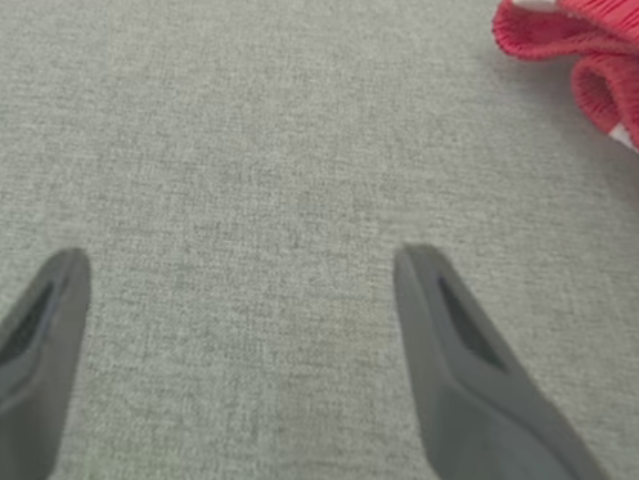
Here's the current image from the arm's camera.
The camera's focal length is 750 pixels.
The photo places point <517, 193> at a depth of twenty-two centimetres.
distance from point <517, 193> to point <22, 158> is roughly fourteen centimetres
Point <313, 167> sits twenty-two centimetres from the camera.
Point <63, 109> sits twenty-two centimetres from the camera.
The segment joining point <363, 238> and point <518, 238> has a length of four centimetres.
